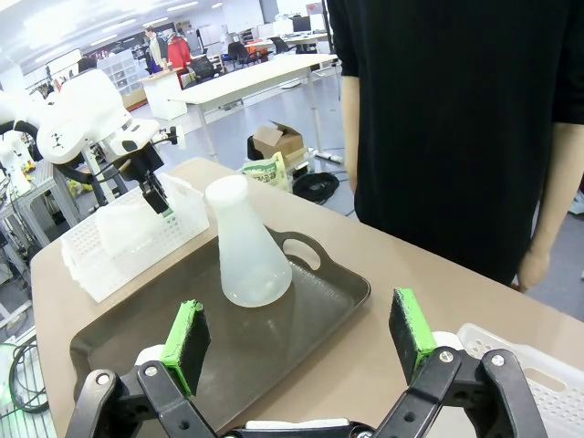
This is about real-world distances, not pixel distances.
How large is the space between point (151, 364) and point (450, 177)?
46.2 centimetres

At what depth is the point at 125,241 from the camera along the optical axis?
1.983 feet

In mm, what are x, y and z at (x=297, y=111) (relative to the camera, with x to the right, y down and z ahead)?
(59, -1413, 3904)

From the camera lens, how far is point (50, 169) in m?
1.897

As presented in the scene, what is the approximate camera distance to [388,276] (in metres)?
0.451

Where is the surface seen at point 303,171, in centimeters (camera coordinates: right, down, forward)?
(7.6, -41.6, 244.5)

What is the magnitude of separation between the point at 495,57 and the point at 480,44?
2.4 centimetres

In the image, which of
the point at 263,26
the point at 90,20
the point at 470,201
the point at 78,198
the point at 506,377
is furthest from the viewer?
the point at 263,26

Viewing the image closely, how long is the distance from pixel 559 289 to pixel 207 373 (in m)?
1.650

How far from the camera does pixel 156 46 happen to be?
454.1 centimetres

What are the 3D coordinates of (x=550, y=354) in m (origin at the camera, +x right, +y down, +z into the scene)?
(0.306, 0.151, 0.287)

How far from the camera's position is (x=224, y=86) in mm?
1922

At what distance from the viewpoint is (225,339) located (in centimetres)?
40.9

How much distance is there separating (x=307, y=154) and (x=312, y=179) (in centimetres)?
23.9

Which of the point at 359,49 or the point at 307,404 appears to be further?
the point at 359,49

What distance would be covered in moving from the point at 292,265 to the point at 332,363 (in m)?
0.179

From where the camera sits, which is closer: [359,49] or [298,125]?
[359,49]

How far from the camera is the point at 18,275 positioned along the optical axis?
2113 mm

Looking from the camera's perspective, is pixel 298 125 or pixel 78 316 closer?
pixel 78 316

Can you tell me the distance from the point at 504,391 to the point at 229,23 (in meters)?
6.810

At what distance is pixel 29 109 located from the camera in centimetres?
41.6

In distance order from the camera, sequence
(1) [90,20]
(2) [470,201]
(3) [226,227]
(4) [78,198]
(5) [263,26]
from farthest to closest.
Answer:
(5) [263,26] → (1) [90,20] → (4) [78,198] → (2) [470,201] → (3) [226,227]

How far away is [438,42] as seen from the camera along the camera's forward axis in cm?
34.4
